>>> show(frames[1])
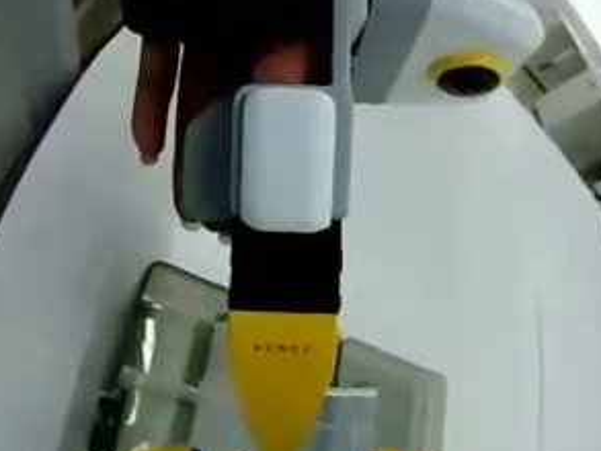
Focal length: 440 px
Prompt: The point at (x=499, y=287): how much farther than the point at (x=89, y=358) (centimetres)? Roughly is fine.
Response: 26 cm.

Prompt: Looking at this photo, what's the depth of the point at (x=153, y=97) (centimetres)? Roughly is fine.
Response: 14 cm.

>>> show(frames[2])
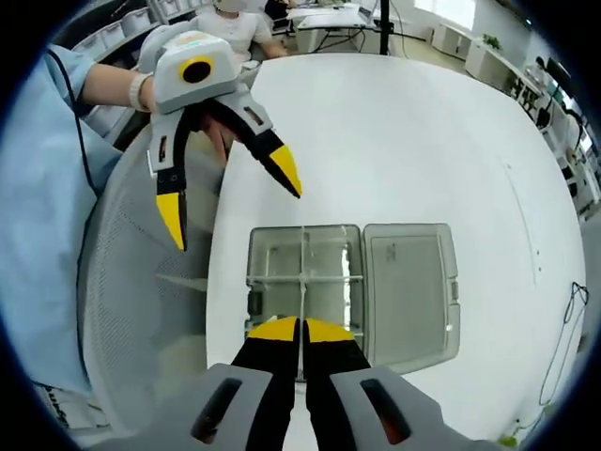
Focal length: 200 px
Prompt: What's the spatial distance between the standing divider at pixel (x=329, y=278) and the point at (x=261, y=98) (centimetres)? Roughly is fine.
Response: 41 cm.

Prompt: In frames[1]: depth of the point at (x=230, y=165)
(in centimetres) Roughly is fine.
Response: 10 cm.

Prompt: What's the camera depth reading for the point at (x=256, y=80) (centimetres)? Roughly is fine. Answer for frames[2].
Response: 42 cm.

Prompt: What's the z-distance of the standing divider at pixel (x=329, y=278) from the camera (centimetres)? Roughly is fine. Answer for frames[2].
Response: 22 cm.

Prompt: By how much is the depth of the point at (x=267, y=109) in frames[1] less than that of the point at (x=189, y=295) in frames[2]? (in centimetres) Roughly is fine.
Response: 17 cm.

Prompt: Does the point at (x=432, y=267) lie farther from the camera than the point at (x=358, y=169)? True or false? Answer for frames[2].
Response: False.

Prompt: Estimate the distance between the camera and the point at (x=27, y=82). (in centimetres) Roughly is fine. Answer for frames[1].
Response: 21 cm.

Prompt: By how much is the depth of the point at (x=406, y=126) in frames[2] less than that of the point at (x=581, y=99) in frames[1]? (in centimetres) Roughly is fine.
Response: 267 cm.

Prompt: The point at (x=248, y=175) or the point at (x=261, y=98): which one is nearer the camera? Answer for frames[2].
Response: The point at (x=248, y=175).

